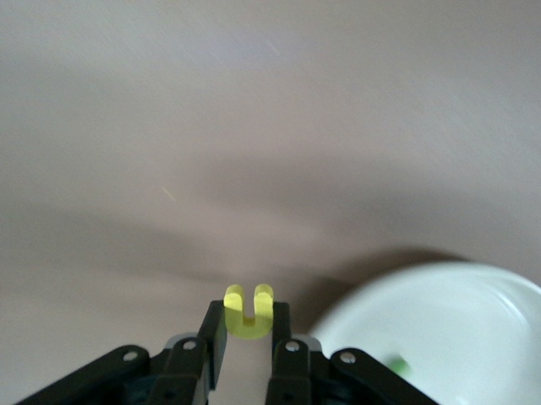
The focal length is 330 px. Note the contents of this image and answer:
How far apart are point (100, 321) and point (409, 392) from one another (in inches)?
8.09

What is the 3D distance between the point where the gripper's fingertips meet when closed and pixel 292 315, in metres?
0.071

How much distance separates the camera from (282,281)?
0.722 ft

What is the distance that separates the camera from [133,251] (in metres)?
0.209

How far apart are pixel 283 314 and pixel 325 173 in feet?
0.301

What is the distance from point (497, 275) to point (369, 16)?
0.175 meters

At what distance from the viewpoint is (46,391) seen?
0.094 meters

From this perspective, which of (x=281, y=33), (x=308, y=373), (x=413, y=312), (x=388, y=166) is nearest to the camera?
(x=308, y=373)

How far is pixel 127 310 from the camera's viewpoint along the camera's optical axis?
0.725 feet

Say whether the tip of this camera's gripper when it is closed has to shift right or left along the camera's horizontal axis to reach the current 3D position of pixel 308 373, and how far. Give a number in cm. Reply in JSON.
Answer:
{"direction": "right", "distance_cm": 2.2}

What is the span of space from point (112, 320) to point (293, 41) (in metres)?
0.213

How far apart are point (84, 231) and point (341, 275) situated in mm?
168

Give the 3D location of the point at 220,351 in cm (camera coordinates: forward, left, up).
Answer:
(14.3, 2.3, -6.5)

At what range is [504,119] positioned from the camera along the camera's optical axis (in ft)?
0.646

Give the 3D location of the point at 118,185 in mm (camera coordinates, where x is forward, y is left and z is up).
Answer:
(196, 93, 11)

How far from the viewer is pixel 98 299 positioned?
21.8 cm

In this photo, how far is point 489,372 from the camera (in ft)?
0.800

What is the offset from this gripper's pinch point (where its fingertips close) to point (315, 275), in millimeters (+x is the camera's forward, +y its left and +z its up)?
(56, -40, 12)

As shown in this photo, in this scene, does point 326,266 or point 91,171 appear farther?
point 326,266

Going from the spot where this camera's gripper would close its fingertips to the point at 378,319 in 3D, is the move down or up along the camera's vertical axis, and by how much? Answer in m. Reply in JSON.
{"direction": "down", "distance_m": 0.020}

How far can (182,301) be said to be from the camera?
221 millimetres

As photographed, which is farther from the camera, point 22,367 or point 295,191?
point 22,367

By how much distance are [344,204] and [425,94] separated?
8.0cm

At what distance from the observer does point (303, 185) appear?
203 millimetres

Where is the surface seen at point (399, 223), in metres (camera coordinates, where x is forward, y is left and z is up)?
(0.212, -0.082, -0.013)

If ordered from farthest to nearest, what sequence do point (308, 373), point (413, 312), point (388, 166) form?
1. point (413, 312)
2. point (388, 166)
3. point (308, 373)

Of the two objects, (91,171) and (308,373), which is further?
(91,171)
